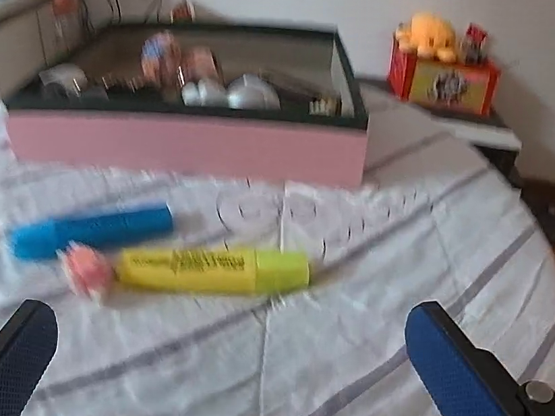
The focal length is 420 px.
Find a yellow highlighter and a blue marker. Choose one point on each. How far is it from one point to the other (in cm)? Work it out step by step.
Yellow highlighter: at (212, 272), depth ≈ 21.1 cm
Blue marker: at (40, 241), depth ≈ 22.5 cm
Gap across the image ≈ 10.3 cm
Depth gap = 22.5 - 21.1 = 1.4 cm
Total distance = √(gap across the image² + depth gap²) = √(10.3² + 1.4²) = 10.4 cm
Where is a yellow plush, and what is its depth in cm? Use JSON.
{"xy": [429, 34], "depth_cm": 103.4}
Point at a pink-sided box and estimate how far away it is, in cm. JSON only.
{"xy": [133, 131], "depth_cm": 28.8}
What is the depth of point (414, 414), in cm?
15.0
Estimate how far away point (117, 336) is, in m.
0.190
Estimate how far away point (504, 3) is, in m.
1.075
